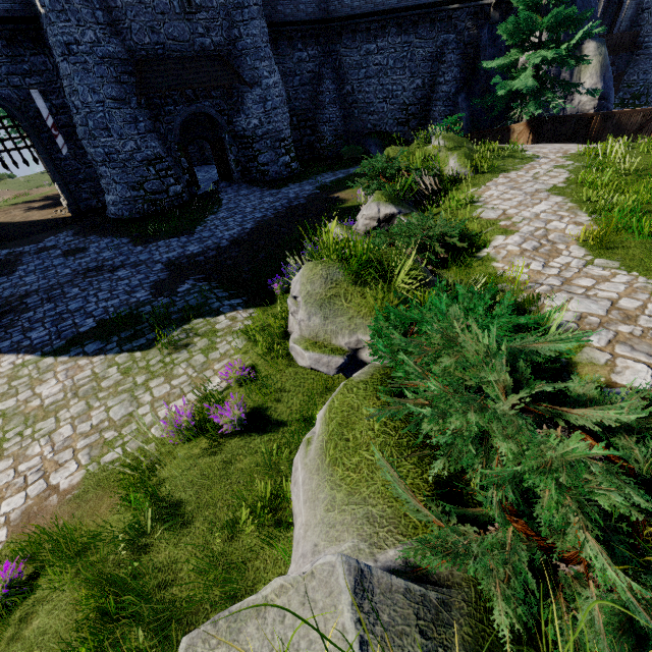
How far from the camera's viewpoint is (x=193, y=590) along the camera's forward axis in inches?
149

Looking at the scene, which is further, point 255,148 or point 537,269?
point 255,148

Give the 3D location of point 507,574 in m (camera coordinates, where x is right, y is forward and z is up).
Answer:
(1.01, 1.81, -1.38)

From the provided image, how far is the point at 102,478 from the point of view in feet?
18.0

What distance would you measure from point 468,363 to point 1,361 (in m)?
10.9

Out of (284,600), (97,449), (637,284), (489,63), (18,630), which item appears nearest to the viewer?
(284,600)

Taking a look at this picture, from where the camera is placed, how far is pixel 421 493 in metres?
2.57

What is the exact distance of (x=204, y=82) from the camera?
56.4 feet

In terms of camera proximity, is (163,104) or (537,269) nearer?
(537,269)

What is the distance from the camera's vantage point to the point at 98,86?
14.7m

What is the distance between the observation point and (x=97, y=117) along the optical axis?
15.1 metres

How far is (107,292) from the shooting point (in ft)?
34.9

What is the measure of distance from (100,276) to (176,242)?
332cm

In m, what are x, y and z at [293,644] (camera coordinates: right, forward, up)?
(-0.15, 1.49, -1.46)

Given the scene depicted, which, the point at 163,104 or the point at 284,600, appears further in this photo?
the point at 163,104

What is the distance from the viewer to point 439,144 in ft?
39.5

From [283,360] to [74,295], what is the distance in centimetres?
874

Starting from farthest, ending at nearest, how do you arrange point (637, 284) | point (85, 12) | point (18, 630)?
point (85, 12)
point (637, 284)
point (18, 630)

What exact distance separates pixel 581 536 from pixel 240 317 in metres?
8.18

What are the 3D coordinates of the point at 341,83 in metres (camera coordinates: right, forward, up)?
(1.14, 23.59, 17.58)

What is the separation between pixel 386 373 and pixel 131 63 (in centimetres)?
2036

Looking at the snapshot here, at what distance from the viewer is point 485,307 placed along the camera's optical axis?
12.5 feet

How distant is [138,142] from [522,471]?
2049 cm
